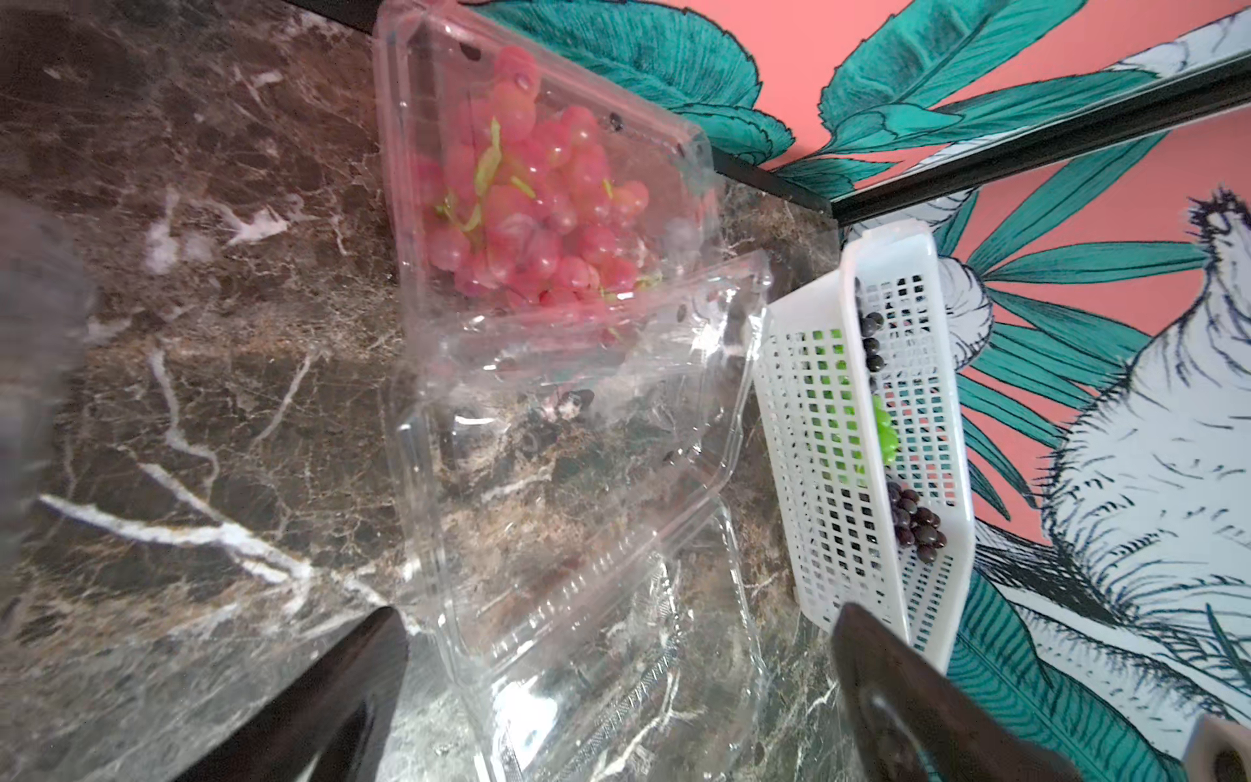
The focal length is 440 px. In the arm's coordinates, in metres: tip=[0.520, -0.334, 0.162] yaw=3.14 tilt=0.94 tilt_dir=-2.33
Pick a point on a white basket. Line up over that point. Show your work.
White basket: at (849, 563)
Where the gripper would land: (403, 540)
Error right in the picture ≈ 0.314 m
Error up in the picture ≈ -0.046 m
Picture right, in the arm's axes = (cos(yaw), sin(yaw)) = (cos(3.14), sin(3.14)) = (-1.000, 0.002)
Picture up, in the arm's axes = (-sin(yaw), cos(yaw)) = (-0.002, -1.000)
Move = error right × picture right + error up × picture up = 0.314 × (-1.000, 0.002) + (-0.046) × (-0.002, -1.000) = (-0.314, 0.047) m
New position = tip + move = (0.520, -0.334) + (-0.314, 0.047) = (0.206, -0.287) m
Length of the move = √((-0.314)² + 0.047²) = 0.317 m
Lined up already (within 0.02 m)? 0.317 ≥ 0.02, so no
